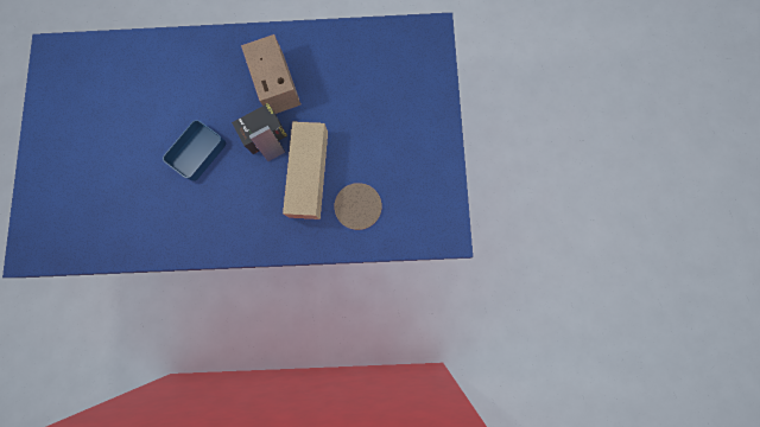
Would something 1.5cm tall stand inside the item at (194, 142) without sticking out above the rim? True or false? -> true
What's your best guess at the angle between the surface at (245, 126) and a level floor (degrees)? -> approx. 0°
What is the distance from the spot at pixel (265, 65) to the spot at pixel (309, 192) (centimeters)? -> approx. 26.9cm
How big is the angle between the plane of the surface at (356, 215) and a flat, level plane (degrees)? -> approx. 0°
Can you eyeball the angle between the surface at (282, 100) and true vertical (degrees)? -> approx. 1°
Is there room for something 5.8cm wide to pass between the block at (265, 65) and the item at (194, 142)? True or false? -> true
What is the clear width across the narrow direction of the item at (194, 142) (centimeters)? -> approx. 7.0cm
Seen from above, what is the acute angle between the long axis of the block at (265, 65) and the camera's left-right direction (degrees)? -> approx. 70°
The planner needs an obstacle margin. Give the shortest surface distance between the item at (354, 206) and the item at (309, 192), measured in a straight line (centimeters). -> approx. 2.6cm
